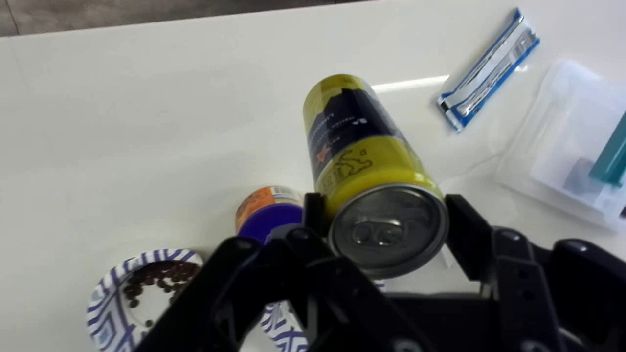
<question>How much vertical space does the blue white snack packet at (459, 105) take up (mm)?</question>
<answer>17</answer>
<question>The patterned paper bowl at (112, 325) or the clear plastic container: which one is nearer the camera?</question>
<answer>patterned paper bowl</answer>
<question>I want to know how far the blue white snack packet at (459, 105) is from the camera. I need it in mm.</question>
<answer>406</answer>
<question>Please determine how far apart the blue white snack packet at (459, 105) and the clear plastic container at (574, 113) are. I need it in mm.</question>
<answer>168</answer>
